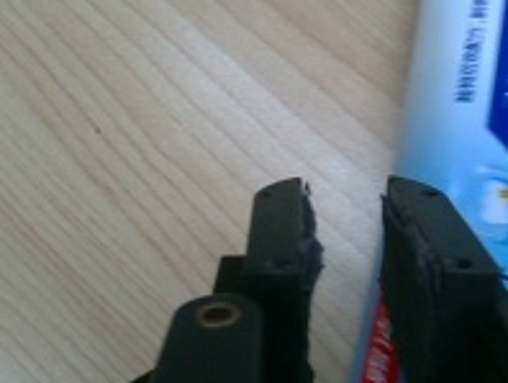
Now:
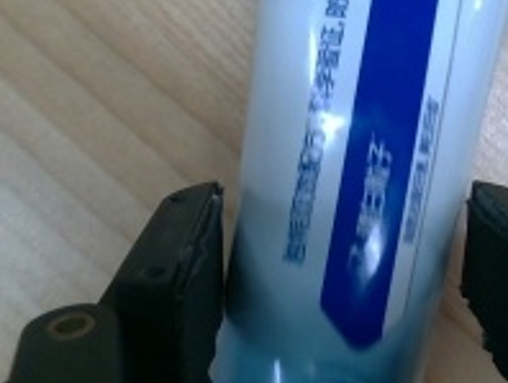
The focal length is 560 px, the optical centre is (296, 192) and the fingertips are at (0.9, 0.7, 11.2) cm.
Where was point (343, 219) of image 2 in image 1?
[500, 76]
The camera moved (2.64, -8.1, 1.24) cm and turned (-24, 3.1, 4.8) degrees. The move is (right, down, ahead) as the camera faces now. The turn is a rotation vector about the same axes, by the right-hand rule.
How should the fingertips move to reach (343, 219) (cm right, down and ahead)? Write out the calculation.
Match in image 1: (500, 76)
Lens distortion: small
Without the rotation = (500, 76) rotated by (24, -3.1, -4.8) degrees = (481, -225)
Disparity in y = -225 - 219 = -444 px
Pixels from centre = -225 - 192 = -417 px
Depth = (focal length × move down - pixels from centre × move ahead) / disparity = (560 × (-8.1) - (-417) × 1.24) / (-444) = (-4536 - (-517.08)) / (-444) = -4018.92 / (-444) = 9.1 cm
Right of the camera = (x - centre x) × depth / focal length = (343 - 296) × 9.1 / 560 = 0.8 cm
Down from the camera = (y - centre y) × depth / focal length = (219 - 192) × 9.1 / 560 = 0.4 cm
From the fingertips = (right, down, depth) - fingertips = (0.8, 0.4, 9.1) - (0.9, 0.7, 11.2) = (-0.1, -0.3, -2.1) cm
If I closed now, would that point be between the fingertips? yes
